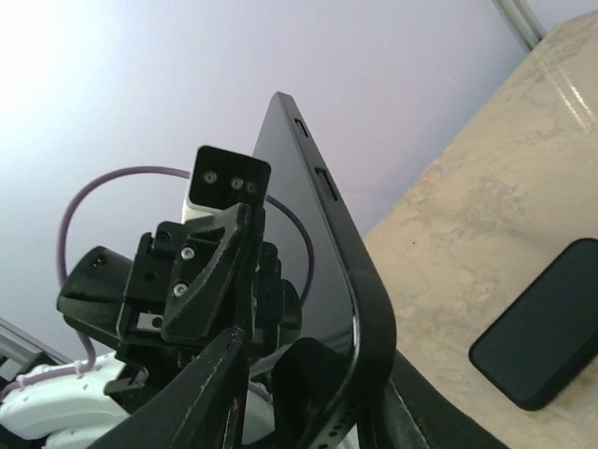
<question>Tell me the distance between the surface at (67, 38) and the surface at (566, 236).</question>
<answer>69.2 cm</answer>
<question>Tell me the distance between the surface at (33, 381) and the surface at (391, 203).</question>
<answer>59.3 cm</answer>
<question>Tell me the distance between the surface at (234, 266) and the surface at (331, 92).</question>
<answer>54.5 cm</answer>
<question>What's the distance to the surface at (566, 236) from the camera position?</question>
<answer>34.6 cm</answer>
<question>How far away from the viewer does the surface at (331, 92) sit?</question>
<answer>63.7 cm</answer>
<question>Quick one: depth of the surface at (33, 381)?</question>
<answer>38.3 cm</answer>
